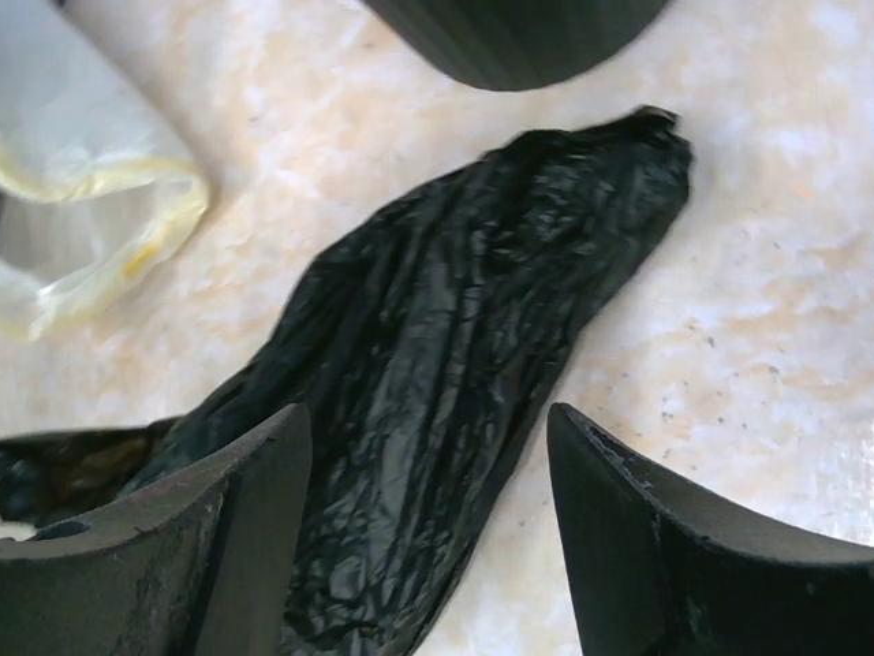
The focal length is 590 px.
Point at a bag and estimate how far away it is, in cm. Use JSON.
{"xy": [441, 308], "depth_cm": 26.1}
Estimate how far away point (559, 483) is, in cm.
13.2
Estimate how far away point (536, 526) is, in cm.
30.6
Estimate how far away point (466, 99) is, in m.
0.349
